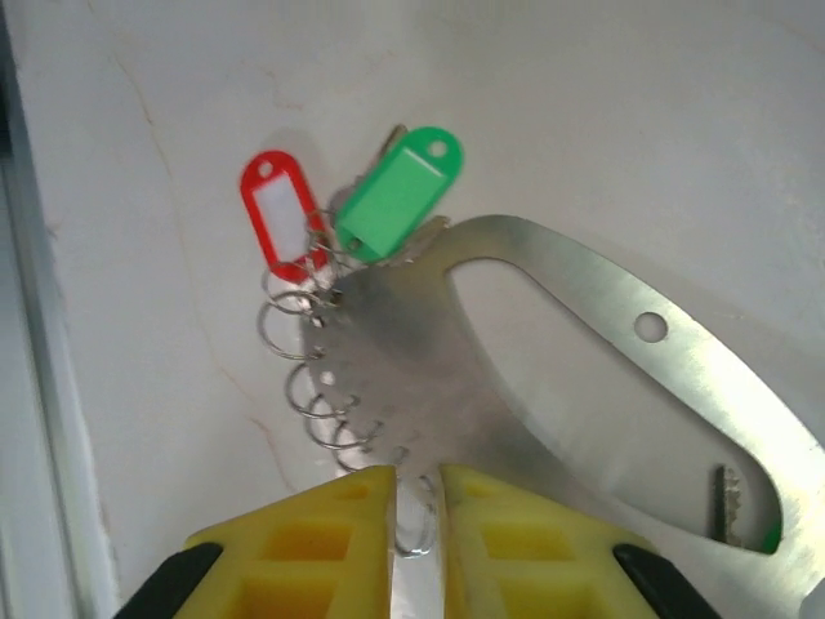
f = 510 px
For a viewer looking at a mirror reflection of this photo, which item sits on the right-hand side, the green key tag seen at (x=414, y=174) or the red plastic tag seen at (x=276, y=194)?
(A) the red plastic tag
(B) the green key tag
A
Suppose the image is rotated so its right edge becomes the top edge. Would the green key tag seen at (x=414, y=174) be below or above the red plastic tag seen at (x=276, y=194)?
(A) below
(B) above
B
